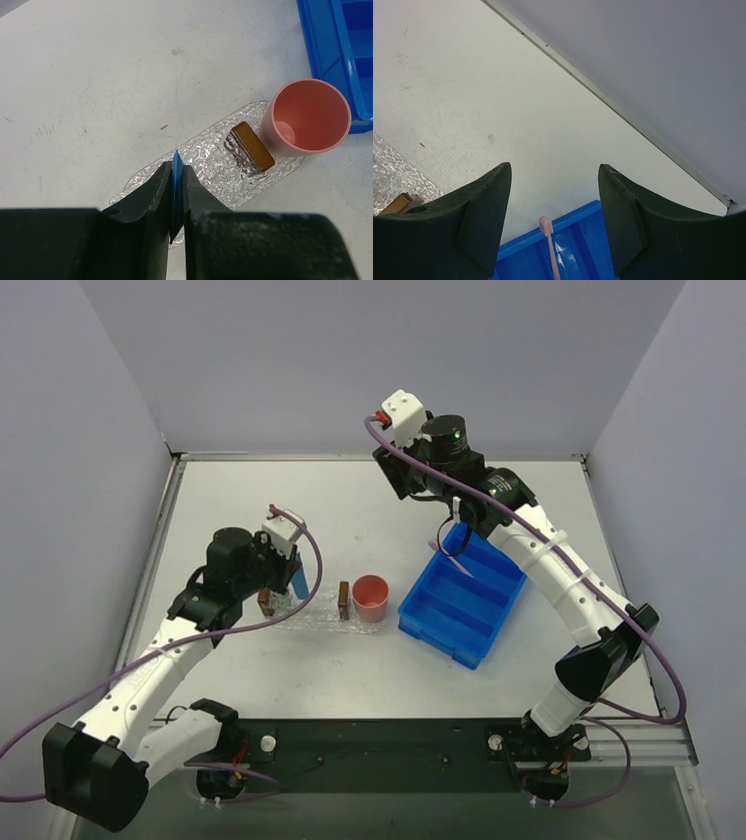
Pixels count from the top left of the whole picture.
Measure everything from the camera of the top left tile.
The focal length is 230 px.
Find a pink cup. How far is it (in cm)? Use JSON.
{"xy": [308, 116], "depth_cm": 28.3}
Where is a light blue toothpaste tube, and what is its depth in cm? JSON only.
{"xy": [177, 164], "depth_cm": 13.3}
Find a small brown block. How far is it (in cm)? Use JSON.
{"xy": [252, 146], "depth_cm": 25.1}
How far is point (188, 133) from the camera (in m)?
0.345
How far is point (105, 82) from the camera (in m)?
0.373
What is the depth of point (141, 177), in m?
0.334
